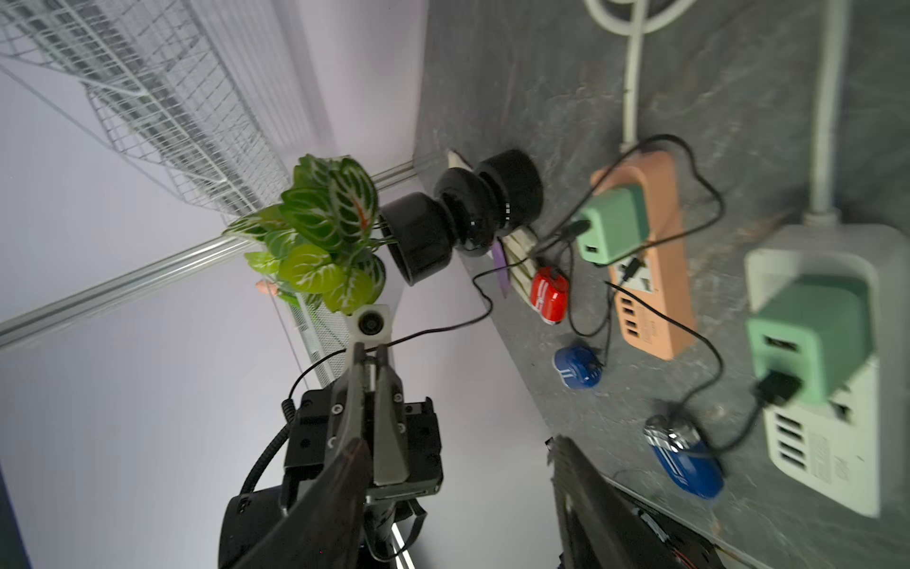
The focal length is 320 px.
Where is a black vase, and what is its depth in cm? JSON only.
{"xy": [485, 202], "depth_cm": 34.4}
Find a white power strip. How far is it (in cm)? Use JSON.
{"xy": [835, 445], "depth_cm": 18.5}
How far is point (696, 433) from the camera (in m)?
0.304
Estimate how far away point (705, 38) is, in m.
0.184
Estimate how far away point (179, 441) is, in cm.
63.4
